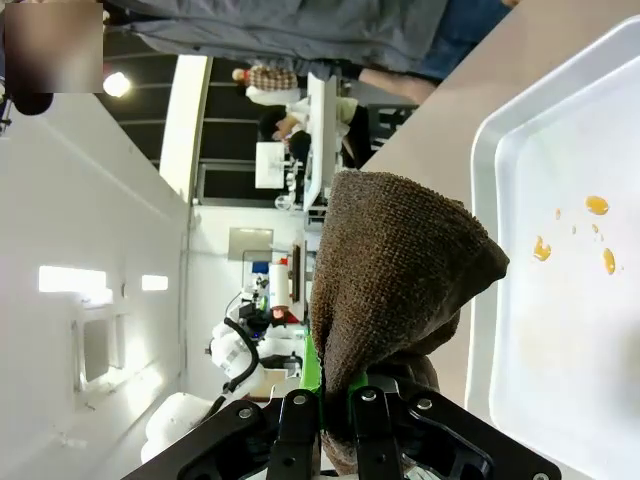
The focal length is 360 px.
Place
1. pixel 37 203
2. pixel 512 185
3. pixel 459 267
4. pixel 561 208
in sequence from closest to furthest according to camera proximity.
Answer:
pixel 459 267
pixel 561 208
pixel 512 185
pixel 37 203

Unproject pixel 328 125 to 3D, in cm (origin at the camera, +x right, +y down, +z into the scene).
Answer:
(4.5, -64.4, 187.1)

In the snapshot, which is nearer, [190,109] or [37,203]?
[37,203]

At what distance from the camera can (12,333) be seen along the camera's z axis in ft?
4.768

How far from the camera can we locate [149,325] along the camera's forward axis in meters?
3.894

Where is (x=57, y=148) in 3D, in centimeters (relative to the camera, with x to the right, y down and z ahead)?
(-175.4, -65.7, 193.7)

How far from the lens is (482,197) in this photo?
1.259 ft

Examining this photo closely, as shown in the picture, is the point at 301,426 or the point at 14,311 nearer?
the point at 301,426

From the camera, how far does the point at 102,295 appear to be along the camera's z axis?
8.969 ft

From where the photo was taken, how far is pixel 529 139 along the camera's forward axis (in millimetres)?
321

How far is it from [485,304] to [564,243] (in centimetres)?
12.3

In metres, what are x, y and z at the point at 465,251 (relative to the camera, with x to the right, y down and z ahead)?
(0.046, 0.001, 0.110)

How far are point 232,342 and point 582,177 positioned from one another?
973 mm

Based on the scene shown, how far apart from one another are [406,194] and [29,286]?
2.351 metres

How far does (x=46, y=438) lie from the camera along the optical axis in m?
1.567

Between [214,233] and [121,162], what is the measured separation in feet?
9.060

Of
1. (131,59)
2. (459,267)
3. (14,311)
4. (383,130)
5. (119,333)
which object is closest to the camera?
(459,267)

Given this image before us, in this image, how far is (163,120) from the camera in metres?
5.223

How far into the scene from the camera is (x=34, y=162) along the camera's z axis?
1.681 metres

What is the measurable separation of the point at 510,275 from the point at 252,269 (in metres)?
5.565

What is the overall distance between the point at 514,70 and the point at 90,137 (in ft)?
9.724

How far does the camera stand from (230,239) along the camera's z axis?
19.004ft

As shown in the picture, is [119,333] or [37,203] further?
[119,333]
